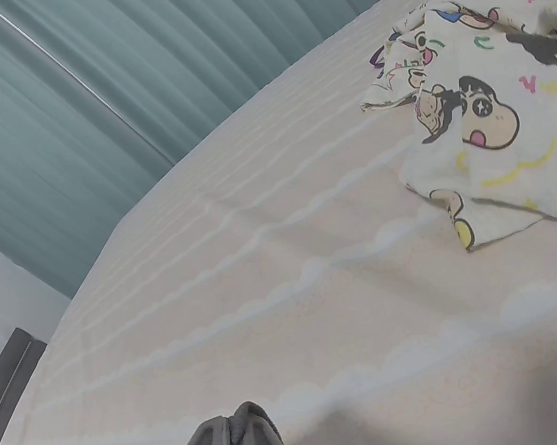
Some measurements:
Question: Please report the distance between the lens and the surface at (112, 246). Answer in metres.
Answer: 0.889 m

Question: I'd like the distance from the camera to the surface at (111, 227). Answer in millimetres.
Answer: 1683 mm

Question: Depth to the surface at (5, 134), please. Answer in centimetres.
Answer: 120.0 cm

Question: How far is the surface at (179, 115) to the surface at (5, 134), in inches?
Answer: 45.1 in

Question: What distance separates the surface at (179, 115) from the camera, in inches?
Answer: 53.6 in

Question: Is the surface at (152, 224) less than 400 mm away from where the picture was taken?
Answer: no

